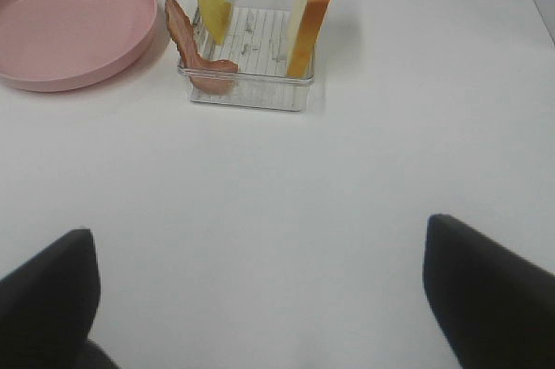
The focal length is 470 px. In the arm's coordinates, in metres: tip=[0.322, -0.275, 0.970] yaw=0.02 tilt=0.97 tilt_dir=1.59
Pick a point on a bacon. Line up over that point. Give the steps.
Bacon: at (183, 38)
Going straight down, the gripper lands: below the picture
Gap right in the picture ≈ -0.061 m
Gap up in the picture ≈ 0.292 m
Picture right, in the arm's axes = (cos(yaw), sin(yaw)) = (cos(0.02), sin(0.02)) = (1.000, 0.020)
Picture up, in the arm's axes = (-sin(yaw), cos(yaw)) = (-0.020, 1.000)
Move = gap right · picture right + gap up · picture up = -0.061 · (1.000, 0.020) + 0.292 · (-0.020, 1.000) = (-0.067, 0.291) m
New position = tip + move = (0.322, -0.275) + (-0.067, 0.291) = (0.255, 0.016) m
Distance to move = √((-0.067)² + 0.291²) = 0.299 m
Lined up before moving (within 0.02 m)? 0.299 ≥ 0.02, so no
